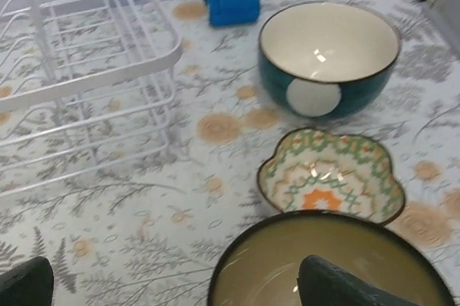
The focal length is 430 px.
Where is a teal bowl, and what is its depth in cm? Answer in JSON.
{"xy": [329, 44], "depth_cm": 38.7}
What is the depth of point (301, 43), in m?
0.39
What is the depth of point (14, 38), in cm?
50.9
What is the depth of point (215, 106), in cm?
40.9
